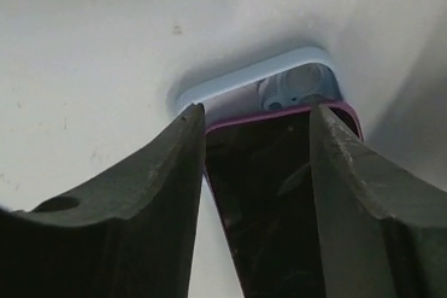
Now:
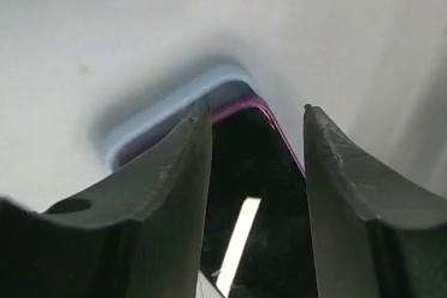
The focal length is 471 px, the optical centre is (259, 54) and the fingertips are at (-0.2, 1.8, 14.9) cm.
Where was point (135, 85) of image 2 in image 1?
[219, 51]
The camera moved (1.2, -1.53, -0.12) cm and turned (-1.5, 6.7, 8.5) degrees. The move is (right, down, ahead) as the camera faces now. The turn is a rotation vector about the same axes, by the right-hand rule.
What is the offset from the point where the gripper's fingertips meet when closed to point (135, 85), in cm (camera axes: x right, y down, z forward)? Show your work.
Same point in image 1: (219, 51)
Lens distortion: small
Corrected for the turn = (219, 51) rotated by (1.5, -6.7, -8.5) degrees = (162, 49)
Parallax in y = 49 - 85 = -36 px
Pixels from centre = 49 - 54 = -5 px
Depth = (focal length * move down - pixels from centre * move ahead) / parallax = (471 * (-1.53) - (-5) * (-0.12)) / (-36) = (-720.63 - 0.6) / (-36) = -721.23 / (-36) = 20.0 cm
Right of the camera = (x - centre x) * depth / focal length = (135 - 259) * 20.0 / 471 = -5.3 cm
Down from the camera = (y - centre y) * depth / focal length = (85 - 54) * 20.0 / 471 = 1.3 cm
Offset = (right, down, depth) - fingertips = (-5.3, 1.3, 20.0) - (-0.2, 1.8, 14.9) = (-5.1, -0.5, 5.1) cm
Is that point where the fingertips would close? no
